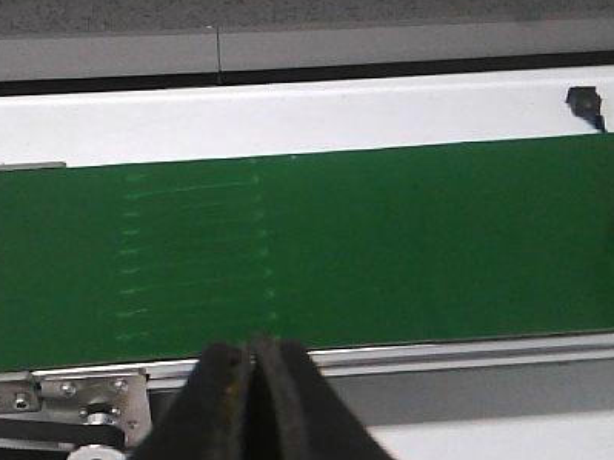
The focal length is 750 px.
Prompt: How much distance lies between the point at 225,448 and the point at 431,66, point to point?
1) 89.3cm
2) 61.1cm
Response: 2

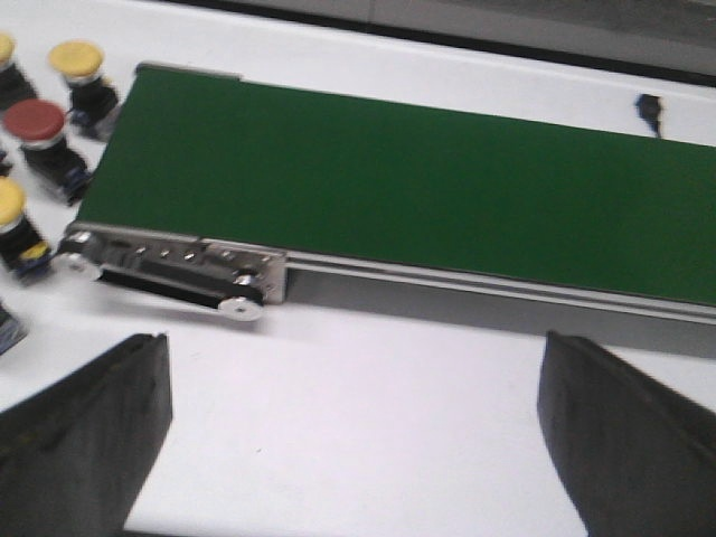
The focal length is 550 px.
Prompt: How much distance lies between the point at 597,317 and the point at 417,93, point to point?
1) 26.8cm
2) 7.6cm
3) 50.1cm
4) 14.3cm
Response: 1

